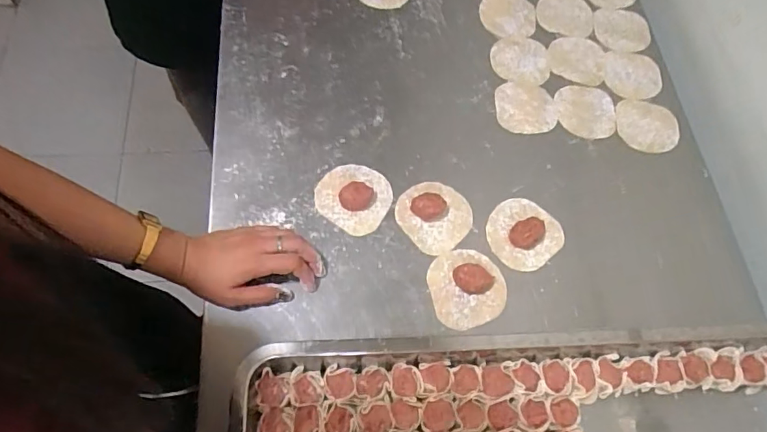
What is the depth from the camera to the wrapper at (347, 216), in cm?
57.3
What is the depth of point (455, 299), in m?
0.532
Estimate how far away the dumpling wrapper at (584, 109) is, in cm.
65.9
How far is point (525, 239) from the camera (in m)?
0.562
